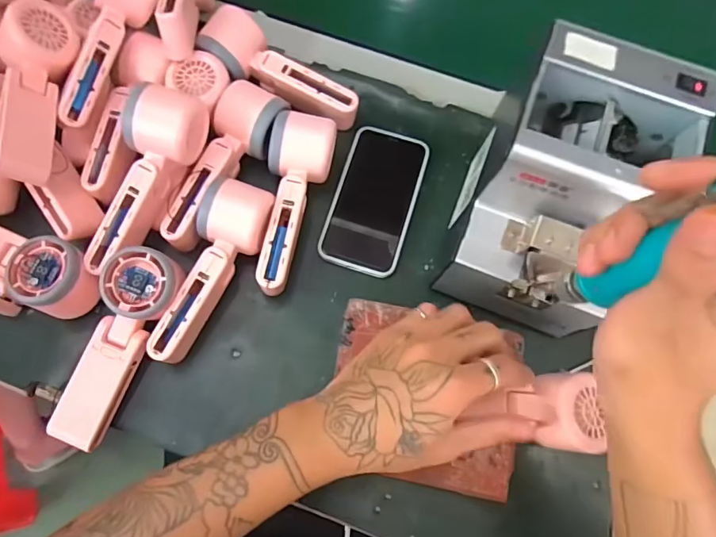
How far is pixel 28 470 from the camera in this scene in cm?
91.8

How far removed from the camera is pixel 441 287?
1.406ft

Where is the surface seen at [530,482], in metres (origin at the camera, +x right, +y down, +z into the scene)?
(0.144, 0.182, 0.407)

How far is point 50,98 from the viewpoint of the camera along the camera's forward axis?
0.400m

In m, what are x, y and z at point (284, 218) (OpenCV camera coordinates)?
(-0.066, -0.043, 0.407)

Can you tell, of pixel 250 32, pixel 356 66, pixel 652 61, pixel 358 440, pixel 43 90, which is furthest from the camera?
pixel 356 66

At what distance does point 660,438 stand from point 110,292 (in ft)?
1.217

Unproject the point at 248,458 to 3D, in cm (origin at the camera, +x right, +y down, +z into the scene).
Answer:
(-7.3, 12.5, 29.7)

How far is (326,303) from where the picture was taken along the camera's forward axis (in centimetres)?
43.0

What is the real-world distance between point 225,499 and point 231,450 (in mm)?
31

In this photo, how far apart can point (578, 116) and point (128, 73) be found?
39.3 cm

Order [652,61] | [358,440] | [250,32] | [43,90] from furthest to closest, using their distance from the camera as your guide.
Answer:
[250,32] > [43,90] > [652,61] > [358,440]

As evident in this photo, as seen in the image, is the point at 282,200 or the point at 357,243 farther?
the point at 357,243

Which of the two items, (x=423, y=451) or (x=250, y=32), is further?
(x=250, y=32)

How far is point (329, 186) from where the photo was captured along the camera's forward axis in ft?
1.479

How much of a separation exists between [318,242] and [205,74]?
0.184 metres

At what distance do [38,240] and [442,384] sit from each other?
338mm

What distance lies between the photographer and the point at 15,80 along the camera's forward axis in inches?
14.86

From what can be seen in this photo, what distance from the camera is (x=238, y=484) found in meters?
0.289

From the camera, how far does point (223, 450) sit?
30.7cm

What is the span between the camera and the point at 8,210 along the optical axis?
40.9 cm

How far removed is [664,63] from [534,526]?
0.364 meters

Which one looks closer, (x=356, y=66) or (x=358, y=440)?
(x=358, y=440)
